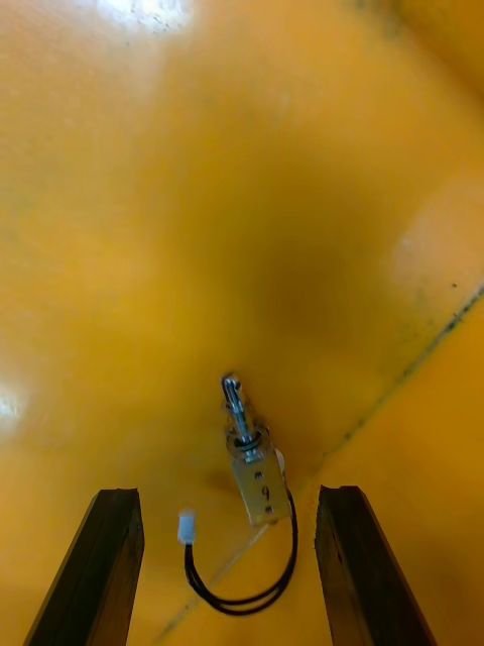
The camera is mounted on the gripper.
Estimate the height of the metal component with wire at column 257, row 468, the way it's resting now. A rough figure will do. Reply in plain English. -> Its top is 2 cm up.
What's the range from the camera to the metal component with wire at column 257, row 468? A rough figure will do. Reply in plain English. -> It's 11 cm away.
